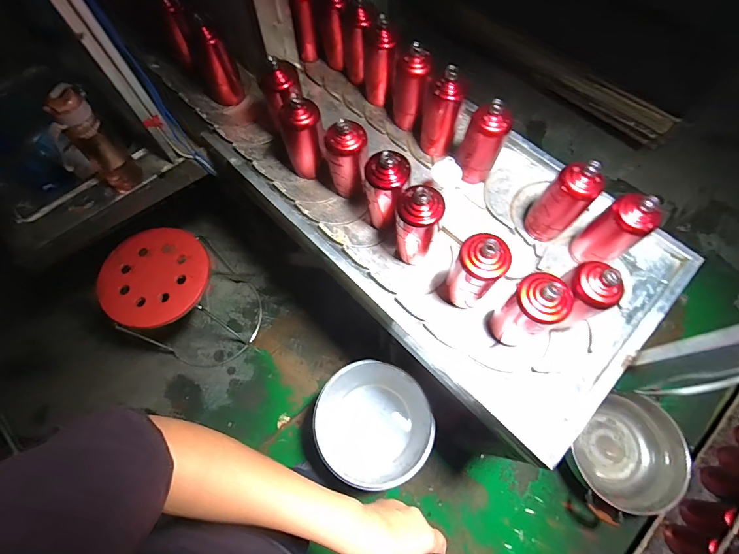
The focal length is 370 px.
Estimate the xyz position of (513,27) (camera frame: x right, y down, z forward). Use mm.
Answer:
(748, -1290, 1927)

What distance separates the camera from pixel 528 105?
207.8cm

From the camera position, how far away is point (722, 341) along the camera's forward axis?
1.691ft

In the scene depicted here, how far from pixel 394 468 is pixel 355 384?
0.30 metres

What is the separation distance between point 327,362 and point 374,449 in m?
0.34

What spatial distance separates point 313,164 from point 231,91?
347 millimetres

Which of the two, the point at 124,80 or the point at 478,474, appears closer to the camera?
the point at 124,80

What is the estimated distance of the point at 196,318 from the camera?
4.947 feet

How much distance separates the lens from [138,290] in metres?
1.06

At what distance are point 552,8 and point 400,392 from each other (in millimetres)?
2004

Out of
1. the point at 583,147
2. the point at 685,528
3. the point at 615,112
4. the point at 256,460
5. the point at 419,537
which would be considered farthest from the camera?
the point at 583,147

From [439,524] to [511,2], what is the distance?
7.584 ft

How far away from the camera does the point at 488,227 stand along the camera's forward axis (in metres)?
0.83

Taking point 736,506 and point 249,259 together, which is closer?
point 736,506

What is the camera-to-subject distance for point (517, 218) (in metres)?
0.82

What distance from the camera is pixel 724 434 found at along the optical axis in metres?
1.27

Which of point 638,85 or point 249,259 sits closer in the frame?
point 249,259

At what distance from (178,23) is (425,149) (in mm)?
649

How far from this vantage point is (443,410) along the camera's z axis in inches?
50.13

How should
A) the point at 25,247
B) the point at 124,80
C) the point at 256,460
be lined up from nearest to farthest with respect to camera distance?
the point at 256,460
the point at 124,80
the point at 25,247

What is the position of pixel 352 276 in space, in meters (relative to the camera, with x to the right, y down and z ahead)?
(-0.034, -0.002, 0.761)

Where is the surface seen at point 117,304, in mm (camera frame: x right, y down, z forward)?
(-706, 76, 1047)

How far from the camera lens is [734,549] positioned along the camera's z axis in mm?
912
